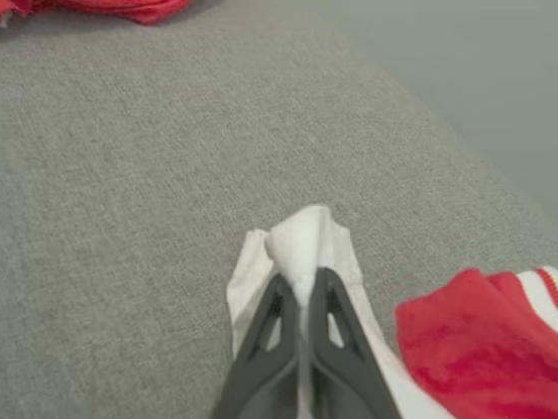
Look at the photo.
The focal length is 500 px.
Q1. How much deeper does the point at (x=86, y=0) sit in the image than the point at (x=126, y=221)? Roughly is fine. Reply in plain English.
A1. The gap is 8 centimeters.

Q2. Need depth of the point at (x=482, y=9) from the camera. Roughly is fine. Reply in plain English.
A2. Its depth is about 59 centimeters.

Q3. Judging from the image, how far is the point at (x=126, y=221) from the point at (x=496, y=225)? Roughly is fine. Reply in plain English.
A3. ~18 centimeters

